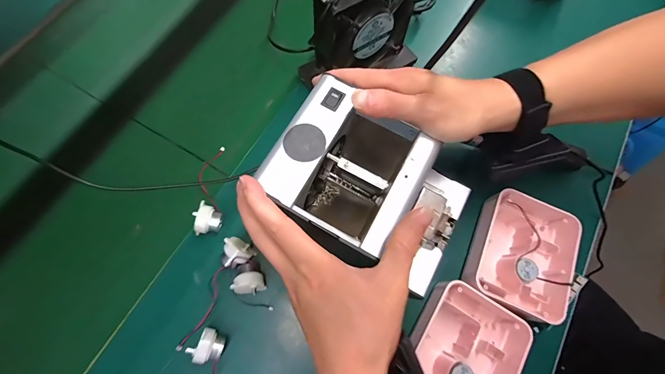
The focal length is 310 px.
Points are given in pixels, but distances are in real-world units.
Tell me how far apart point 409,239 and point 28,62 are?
604mm

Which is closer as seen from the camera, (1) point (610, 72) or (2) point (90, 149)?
(1) point (610, 72)

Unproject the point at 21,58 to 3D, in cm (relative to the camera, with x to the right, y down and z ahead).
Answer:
(-45.6, -18.9, 45.3)

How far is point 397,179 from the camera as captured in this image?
25.2 cm

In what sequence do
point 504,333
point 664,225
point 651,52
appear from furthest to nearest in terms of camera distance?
1. point 664,225
2. point 504,333
3. point 651,52

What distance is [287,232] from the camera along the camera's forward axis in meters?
0.223

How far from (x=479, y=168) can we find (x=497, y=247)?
0.105m

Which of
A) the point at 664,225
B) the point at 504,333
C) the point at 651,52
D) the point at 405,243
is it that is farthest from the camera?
the point at 664,225

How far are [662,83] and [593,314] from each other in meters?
0.381

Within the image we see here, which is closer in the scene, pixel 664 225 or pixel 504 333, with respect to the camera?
pixel 504 333

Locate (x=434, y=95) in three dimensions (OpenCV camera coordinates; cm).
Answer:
(8.0, -7.2, 24.3)

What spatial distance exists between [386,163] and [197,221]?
222 millimetres

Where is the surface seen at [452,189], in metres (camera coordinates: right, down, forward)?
(0.123, 0.002, 0.317)

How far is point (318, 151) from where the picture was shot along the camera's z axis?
253mm

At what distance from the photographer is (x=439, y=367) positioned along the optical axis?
0.329 m

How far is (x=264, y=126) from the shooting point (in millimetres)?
437

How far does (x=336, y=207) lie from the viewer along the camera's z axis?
34.8cm

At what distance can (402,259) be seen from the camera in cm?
20.9

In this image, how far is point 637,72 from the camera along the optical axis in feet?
0.788

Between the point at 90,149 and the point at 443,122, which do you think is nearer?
the point at 443,122

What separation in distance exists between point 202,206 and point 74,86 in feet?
0.972

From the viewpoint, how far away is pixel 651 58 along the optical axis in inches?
9.39
